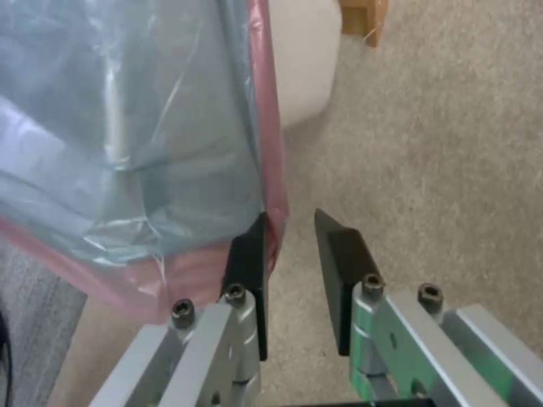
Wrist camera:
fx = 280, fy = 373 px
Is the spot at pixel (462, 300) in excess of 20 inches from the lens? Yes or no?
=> No.
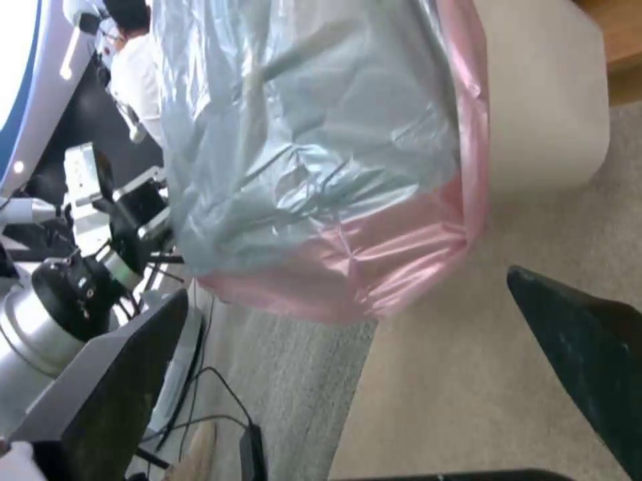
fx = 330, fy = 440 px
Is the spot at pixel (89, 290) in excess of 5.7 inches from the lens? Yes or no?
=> Yes.
